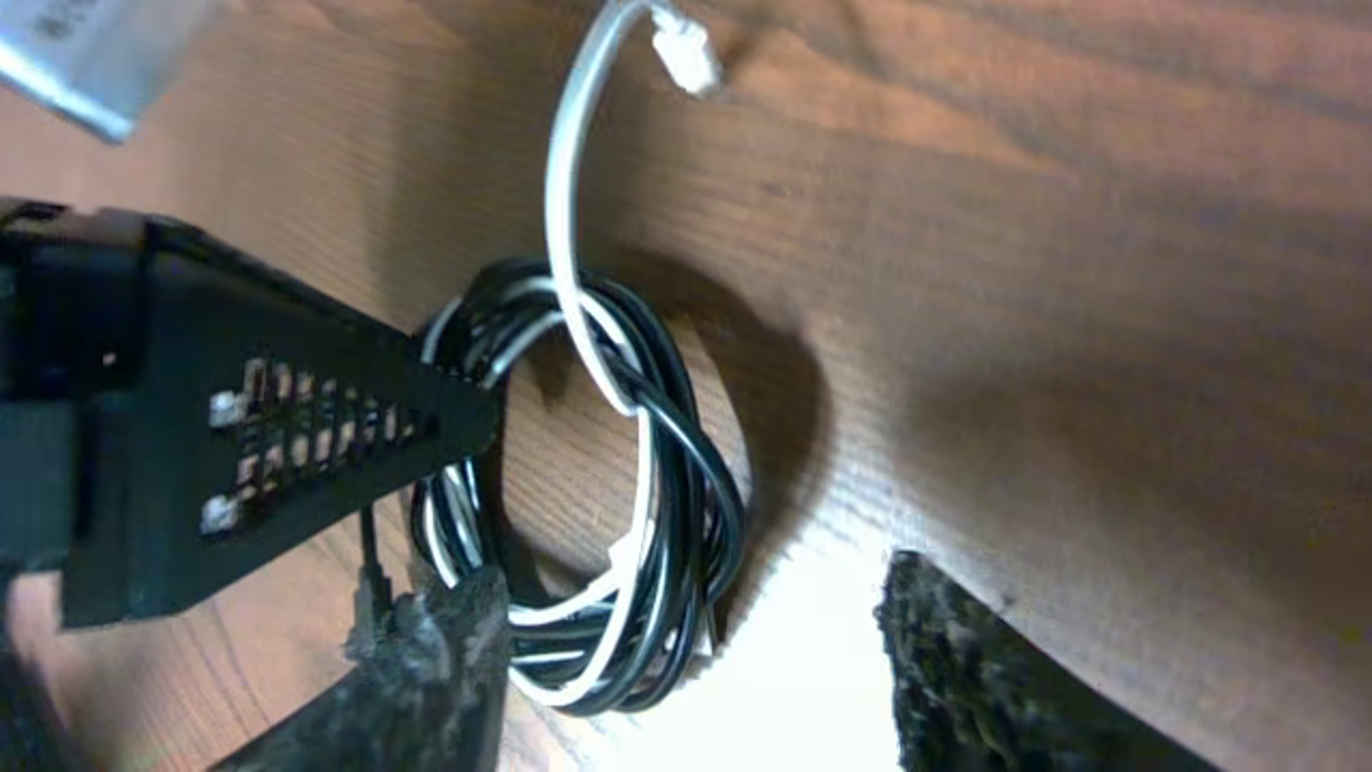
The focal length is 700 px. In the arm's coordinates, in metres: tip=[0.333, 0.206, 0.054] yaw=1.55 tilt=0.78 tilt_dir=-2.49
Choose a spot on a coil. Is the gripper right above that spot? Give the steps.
Coil: pixel (579, 494)
Where the gripper would land: (834, 586)
Error right in the picture ≈ -0.070 m
Error up in the picture ≈ 0.020 m
Picture right, in the arm's axes = (cos(yaw), sin(yaw)) = (cos(1.55), sin(1.55)) = (0.021, 1.000)
Picture up, in the arm's axes = (-sin(yaw), cos(yaw)) = (-1.000, 0.021)
Move = error right × picture right + error up × picture up = -0.070 × (0.021, 1.000) + 0.020 × (-1.000, 0.021) = (-0.021, -0.070) m
Goal = tip + move = (0.333, 0.206) + (-0.021, -0.070) = (0.312, 0.136) m
Length of the move = √((-0.021)² + (-0.070)²) = 0.073 m
Lined up (within 0.02 m)? 0.073 ≥ 0.02, so no
